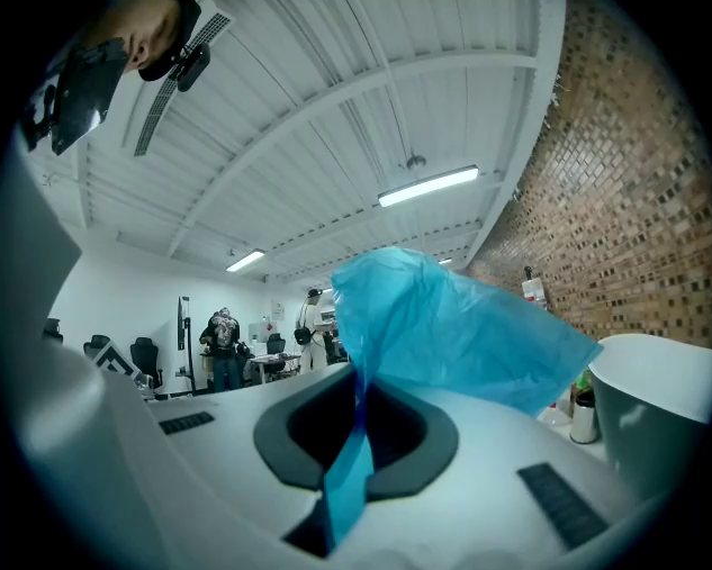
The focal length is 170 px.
Taking depth into account, the spot at x=312, y=202 and the spot at x=390, y=172 are 1.1 m apart.
Straight-line distance, the spot at x=333, y=159 to the spot at x=379, y=145: 0.5 m.
The distance of the spot at x=217, y=390 from the spot at x=221, y=223 is about 2.5 m.
From the lens, the spot at x=379, y=145 is about 1.4 m away.
Between the spot at x=333, y=159 and the spot at x=221, y=223, the object deeper in the scene is the spot at x=221, y=223.
From the camera's viewpoint, the closer of the spot at x=312, y=202 and the spot at x=302, y=179 is the spot at x=302, y=179.
The camera sees the spot at x=217, y=390 at a depth of 1.8 m.
